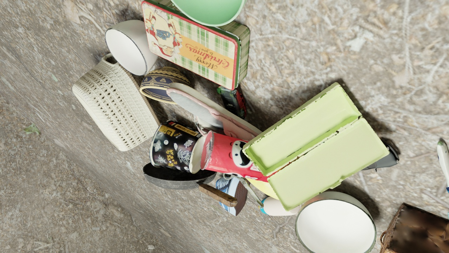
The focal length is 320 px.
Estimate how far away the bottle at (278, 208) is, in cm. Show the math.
Edges: (261, 201), (297, 212)
True size parallel to the image plane ≈ 9.8 cm
Size in the image = √((297 − 261)² + (212 − 201)²) = 38 px
Depth = focal length × true size ÷ size in the image = 320 × 9.8 ÷ 38 = 82.5 cm
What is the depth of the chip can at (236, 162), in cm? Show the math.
Edges: (200, 161), (270, 176)
True size parallel to the image plane ≈ 13.3 cm
Size in the image = √((270 − 200)² + (176 − 161)²) = 72 px
Depth = focal length × true size ÷ size in the image = 320 × 13.3 ÷ 72 = 59.1 cm
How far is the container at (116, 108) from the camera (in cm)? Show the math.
Edges: (92, 68), (146, 140)
True size parallel to the image plane ≈ 24.1 cm
Size in the image = √((146 − 92)² + (140 − 68)²) = 90 px
Depth = focal length × true size ÷ size in the image = 320 × 24.1 ÷ 90 = 85.7 cm
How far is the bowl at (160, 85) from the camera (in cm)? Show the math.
Edges: (144, 78), (176, 104)
True size parallel to the image plane ≈ 9.0 cm
Size in the image = √((176 − 144)² + (104 − 78)²) = 41 px
Depth = focal length × true size ÷ size in the image = 320 × 9.0 ÷ 41 = 70.2 cm
